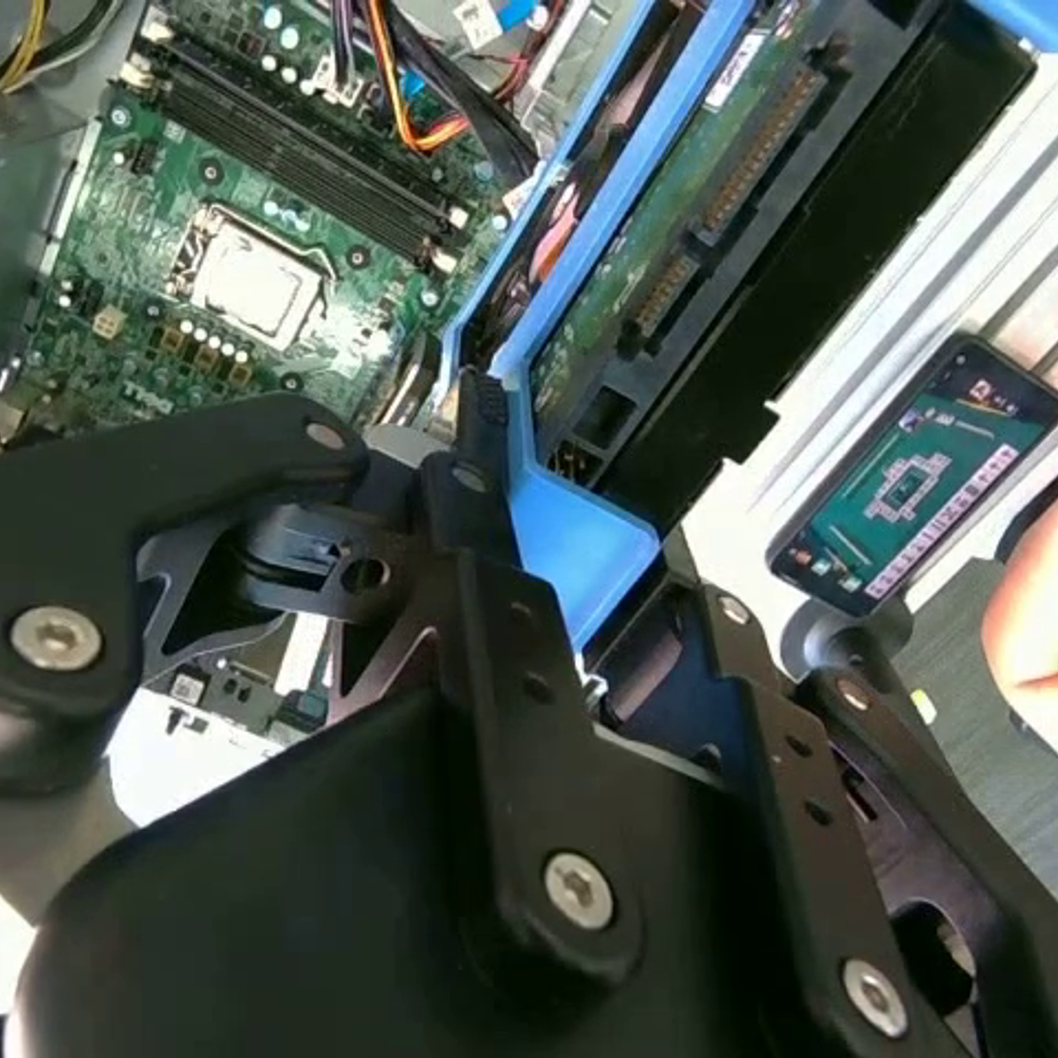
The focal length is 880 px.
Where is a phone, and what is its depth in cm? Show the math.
Pixel: (970, 417)
Edge pixels: (812, 593), (1017, 365)
Size in the image = √((1017 - 812)² + (593 - 365)²) = 307 px
Real size ≈ 16.2 cm
Distance = focal length · real size / size in the image = 880 · 16.2 / 307 = 46.4 cm
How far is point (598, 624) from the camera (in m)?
0.14
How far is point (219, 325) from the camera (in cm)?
43.1
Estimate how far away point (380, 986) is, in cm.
5.8
